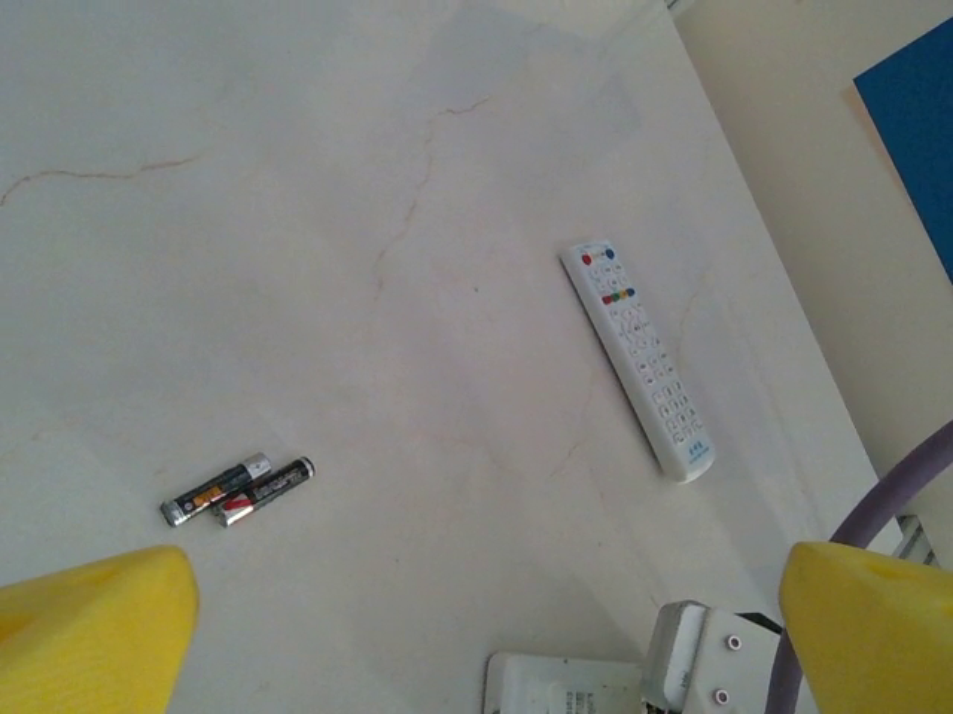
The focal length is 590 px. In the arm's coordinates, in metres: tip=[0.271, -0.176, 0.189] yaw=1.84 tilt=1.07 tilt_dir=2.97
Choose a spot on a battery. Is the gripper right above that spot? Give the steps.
Battery: at (189, 505)
Going straight down, the gripper lands at: (206, 617)
Error right in the image ≈ -0.016 m
Error up in the image ≈ 0.037 m
Image right, in the arm's axes = (cos(yaw), sin(yaw)) = (cos(1.84), sin(1.84)) = (-0.266, 0.964)
Image up, in the arm's axes = (-sin(yaw), cos(yaw)) = (-0.964, -0.266)
Move = error right × image right + error up × image up = -0.016 × (-0.266, 0.964) + 0.037 × (-0.964, -0.266) = (-0.031, -0.025) m
New position = tip + move = (0.271, -0.176) + (-0.031, -0.025) = (0.240, -0.201) m
Distance to move = √((-0.031)² + (-0.025)²) = 0.040 m
Lined up (within 0.02 m)? 0.040 ≥ 0.02, so no
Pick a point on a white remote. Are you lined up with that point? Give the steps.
White remote: at (644, 365)
Going straight down, the gripper lands at: (206, 617)
Error right in the image ≈ 0.251 m
Error up in the image ≈ 0.164 m
Image right, in the arm's axes = (cos(yaw), sin(yaw)) = (cos(1.84), sin(1.84)) = (-0.266, 0.964)
Image up, in the arm's axes = (-sin(yaw), cos(yaw)) = (-0.964, -0.266)
Move = error right × image right + error up × image up = 0.251 × (-0.266, 0.964) + 0.164 × (-0.964, -0.266) = (-0.225, 0.198) m
New position = tip + move = (0.271, -0.176) + (-0.225, 0.198) = (0.046, 0.022) m
Distance to move = √((-0.225)² + 0.198²) = 0.300 m
Lined up (within 0.02 m)? 0.300 ≥ 0.02, so no
